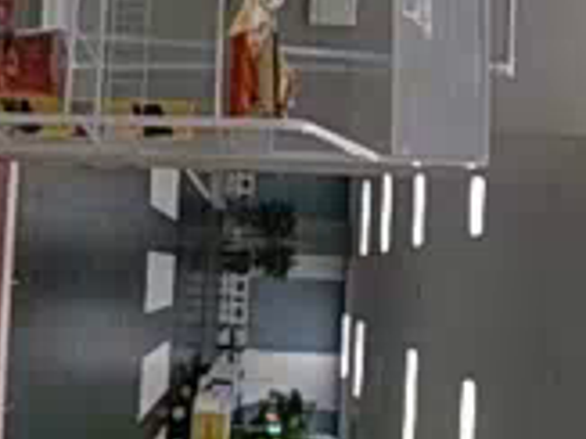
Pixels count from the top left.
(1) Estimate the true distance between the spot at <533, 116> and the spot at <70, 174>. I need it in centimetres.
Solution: My estimate is 248.9 centimetres.
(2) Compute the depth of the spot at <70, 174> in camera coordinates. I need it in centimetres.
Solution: Maybe 391.0 centimetres.
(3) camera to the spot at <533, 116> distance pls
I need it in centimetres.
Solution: 215.5 centimetres, roughly.
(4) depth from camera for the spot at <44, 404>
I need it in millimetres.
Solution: Its depth is about 3624 millimetres.
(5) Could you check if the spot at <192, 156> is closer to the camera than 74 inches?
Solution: no
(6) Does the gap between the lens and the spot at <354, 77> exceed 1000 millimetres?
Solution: yes
